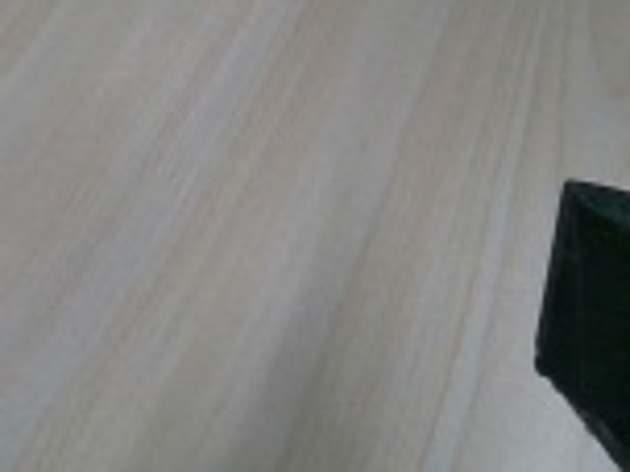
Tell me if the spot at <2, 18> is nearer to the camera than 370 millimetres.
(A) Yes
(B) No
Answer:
A
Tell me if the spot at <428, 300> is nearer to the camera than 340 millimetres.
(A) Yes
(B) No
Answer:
A
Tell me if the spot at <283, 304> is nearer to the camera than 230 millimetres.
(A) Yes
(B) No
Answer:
A
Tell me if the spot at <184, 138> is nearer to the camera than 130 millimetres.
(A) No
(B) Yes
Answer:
A
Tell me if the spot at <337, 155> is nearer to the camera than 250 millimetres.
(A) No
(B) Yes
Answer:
B
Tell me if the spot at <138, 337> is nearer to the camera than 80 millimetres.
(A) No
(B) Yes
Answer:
A
